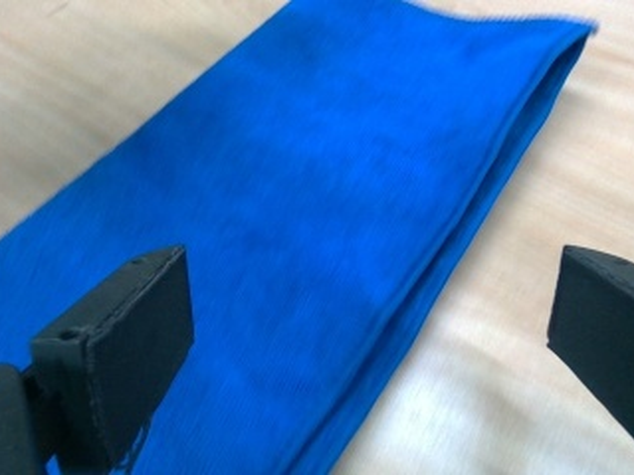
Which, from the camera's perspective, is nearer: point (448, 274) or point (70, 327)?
point (70, 327)

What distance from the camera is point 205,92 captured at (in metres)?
0.21

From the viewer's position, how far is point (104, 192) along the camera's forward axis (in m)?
0.19

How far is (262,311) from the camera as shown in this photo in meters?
0.15

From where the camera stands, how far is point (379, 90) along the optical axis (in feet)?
0.63

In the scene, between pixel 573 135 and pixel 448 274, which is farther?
pixel 573 135

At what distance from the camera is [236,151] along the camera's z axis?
18.6 cm

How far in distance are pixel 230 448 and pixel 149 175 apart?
0.12m

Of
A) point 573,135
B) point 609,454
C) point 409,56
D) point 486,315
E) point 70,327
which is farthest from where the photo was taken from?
point 409,56

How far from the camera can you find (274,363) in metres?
0.14

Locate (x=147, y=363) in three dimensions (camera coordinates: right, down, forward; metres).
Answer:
(-0.030, 0.022, 0.078)

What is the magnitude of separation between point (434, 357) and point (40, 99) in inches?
9.43

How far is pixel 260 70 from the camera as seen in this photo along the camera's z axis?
20.9 cm

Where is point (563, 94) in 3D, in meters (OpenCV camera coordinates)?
(0.110, -0.064, 0.187)

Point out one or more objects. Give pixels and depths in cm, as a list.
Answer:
- cloth (312, 228): 16.5 cm

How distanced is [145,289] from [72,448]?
0.086 feet

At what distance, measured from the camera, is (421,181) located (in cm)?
16.5

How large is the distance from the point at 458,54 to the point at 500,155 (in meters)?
0.06
